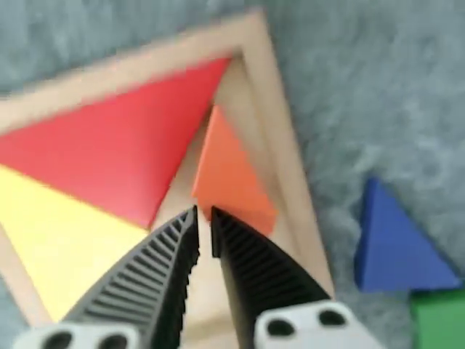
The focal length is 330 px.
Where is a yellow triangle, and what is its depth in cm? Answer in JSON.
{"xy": [66, 243], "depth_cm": 12.3}
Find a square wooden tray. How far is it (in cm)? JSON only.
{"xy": [270, 109], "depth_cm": 11.8}
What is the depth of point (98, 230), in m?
0.123
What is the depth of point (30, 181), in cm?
11.7
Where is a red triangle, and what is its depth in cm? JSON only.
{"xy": [117, 149], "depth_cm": 11.6}
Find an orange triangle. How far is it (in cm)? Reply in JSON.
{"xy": [231, 178], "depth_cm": 12.3}
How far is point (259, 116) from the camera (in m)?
0.119
